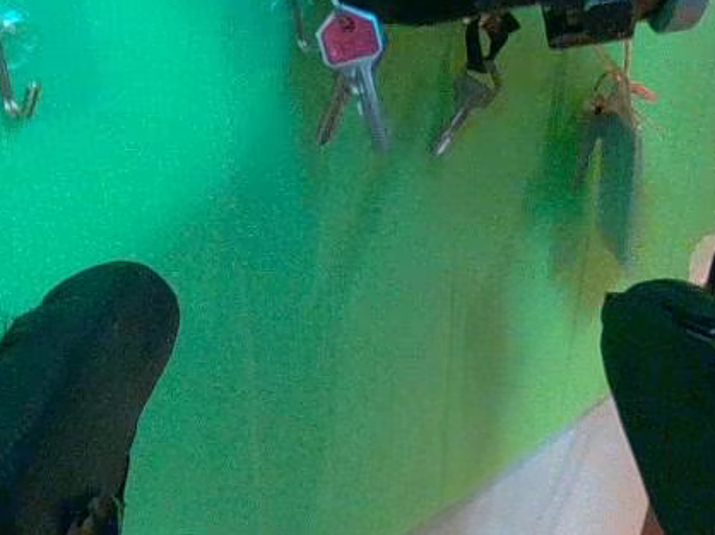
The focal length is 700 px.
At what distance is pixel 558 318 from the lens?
43.3 centimetres

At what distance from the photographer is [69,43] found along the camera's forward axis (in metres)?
0.191

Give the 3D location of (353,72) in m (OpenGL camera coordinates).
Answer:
(-0.002, 0.068, -0.241)

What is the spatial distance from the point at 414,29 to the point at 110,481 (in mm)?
235

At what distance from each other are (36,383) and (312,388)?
0.822 feet

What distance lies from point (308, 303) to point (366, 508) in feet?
0.470

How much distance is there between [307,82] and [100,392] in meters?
0.196

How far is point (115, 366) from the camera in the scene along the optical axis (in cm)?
7.8

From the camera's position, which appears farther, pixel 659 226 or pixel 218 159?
pixel 659 226

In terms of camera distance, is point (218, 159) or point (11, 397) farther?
point (218, 159)

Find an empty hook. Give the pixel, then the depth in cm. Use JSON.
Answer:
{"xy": [0, 57], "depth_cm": 18.0}

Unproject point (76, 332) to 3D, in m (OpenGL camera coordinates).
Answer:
(-0.031, -0.007, -0.075)

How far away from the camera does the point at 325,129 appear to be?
0.858 feet

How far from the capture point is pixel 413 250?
0.322 metres

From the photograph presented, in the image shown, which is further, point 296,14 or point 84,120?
point 296,14

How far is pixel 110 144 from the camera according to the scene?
210 millimetres

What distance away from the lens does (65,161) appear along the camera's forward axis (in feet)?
0.664

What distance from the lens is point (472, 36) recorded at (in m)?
0.285
